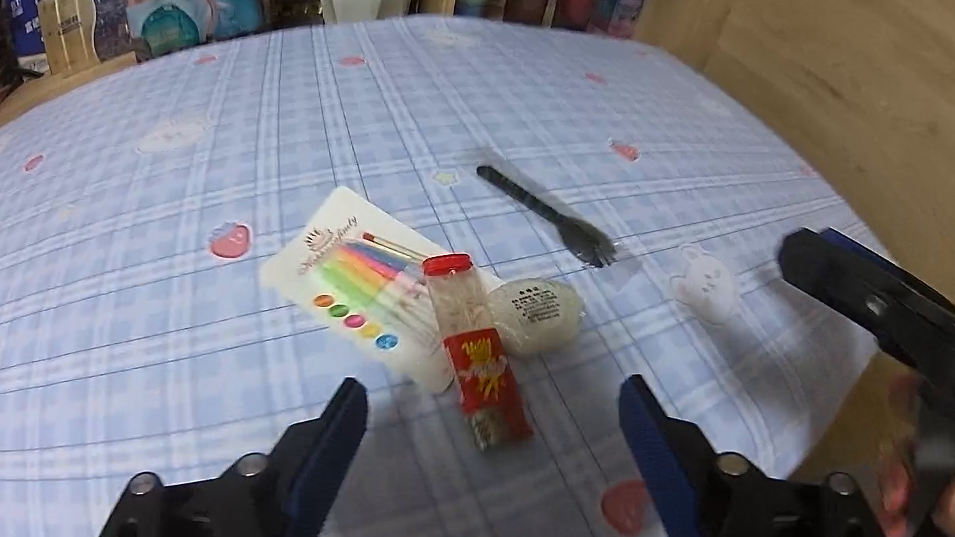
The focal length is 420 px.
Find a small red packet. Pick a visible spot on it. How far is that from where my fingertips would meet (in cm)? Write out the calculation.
Where the fingertips would meet: pixel (489, 379), depth ≈ 13.1 cm
Small red packet: pixel (491, 402), depth ≈ 15.3 cm
Forward = object depth - fingertip depth = 15.3 - 13.1 = 2.2 cm
Right of the fingertips ≈ 0.1 cm
Down from the fingertips ≈ 1.5 cm
Distance = √(forward² + right² + down²) = √(2.2² + 0.1² + 1.5²) = 2.7 cm
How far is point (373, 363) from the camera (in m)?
0.167
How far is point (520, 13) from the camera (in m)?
0.581
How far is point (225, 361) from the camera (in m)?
0.151
